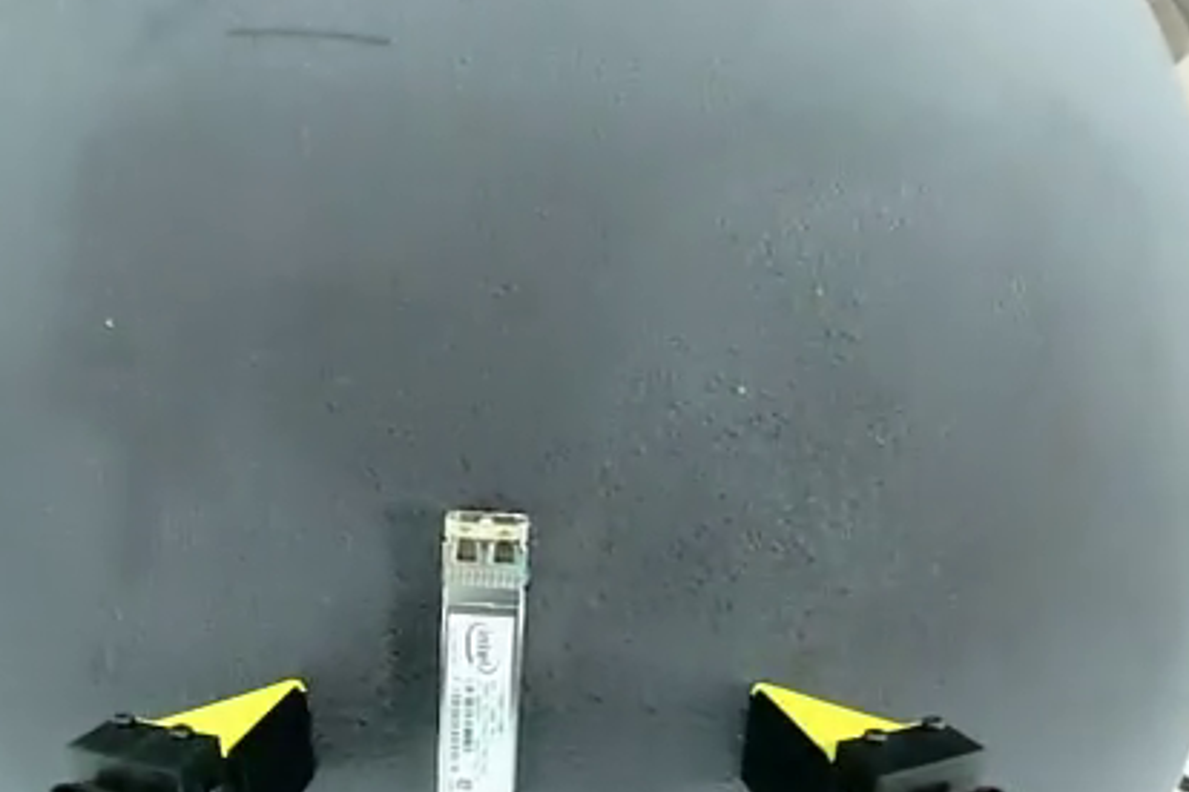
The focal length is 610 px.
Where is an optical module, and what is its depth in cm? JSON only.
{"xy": [478, 704], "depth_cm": 9.7}
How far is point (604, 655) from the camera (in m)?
0.102
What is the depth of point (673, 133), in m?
0.113
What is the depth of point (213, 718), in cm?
8.1
